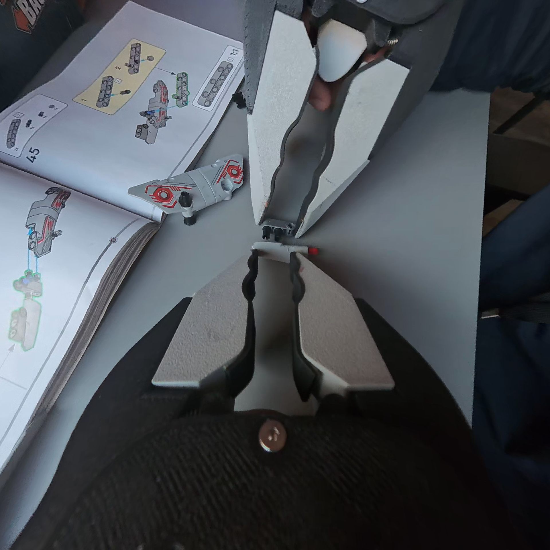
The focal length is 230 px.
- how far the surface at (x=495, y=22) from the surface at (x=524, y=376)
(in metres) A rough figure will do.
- 0.29 metres.
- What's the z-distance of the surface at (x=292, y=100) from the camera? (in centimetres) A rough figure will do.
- 12 centimetres.
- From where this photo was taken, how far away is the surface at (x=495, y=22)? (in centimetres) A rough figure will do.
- 18 centimetres.
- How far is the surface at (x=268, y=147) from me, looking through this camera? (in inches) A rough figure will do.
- 5 inches.
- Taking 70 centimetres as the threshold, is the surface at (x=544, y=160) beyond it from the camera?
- No.
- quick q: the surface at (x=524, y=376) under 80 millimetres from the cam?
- No.
